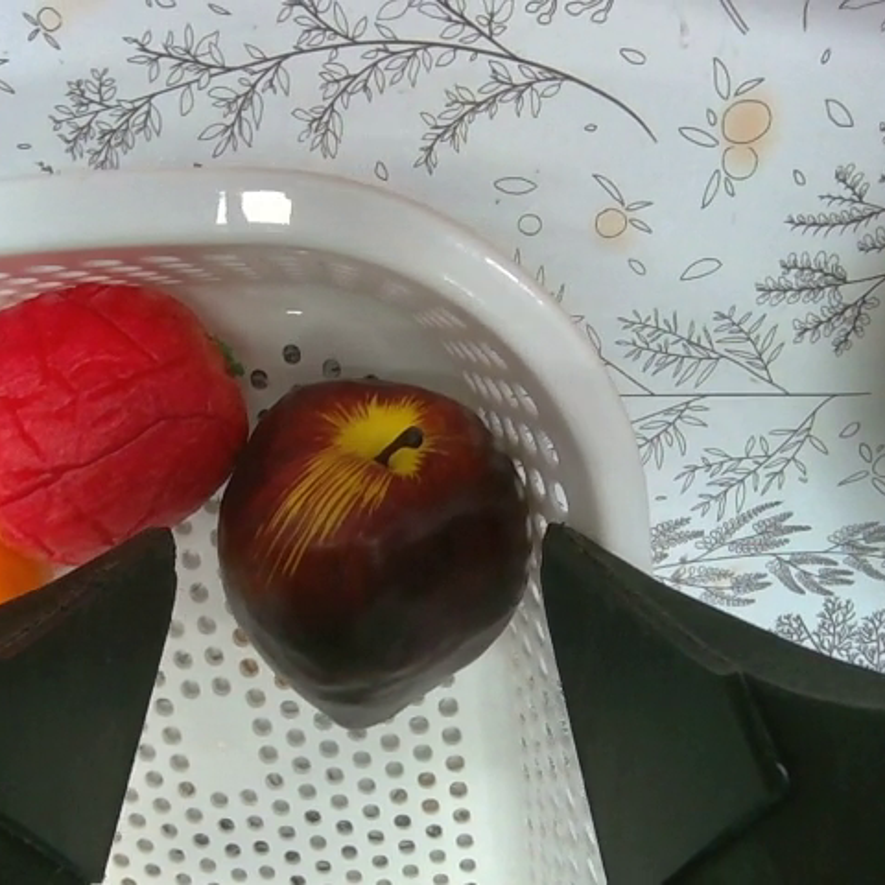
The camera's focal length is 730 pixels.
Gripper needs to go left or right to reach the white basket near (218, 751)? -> left
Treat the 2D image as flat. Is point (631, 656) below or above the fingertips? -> below
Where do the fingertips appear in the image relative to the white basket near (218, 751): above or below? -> above
